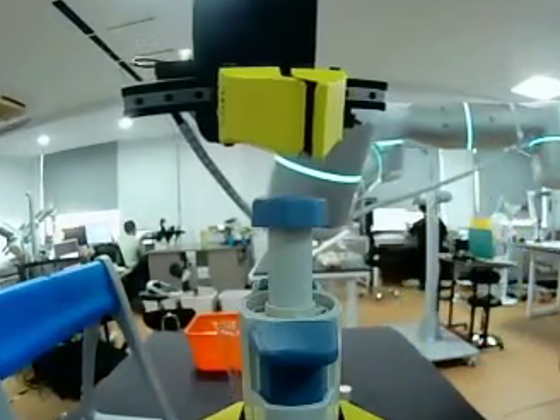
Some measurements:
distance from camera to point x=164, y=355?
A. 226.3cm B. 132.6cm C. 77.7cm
C. 77.7cm
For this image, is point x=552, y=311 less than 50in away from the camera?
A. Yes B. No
B. No
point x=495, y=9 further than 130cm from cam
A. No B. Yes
B. Yes
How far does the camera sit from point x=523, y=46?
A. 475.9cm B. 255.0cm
B. 255.0cm
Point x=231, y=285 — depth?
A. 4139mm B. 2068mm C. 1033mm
A. 4139mm
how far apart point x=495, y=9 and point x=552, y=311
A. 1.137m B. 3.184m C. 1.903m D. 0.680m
B. 3.184m
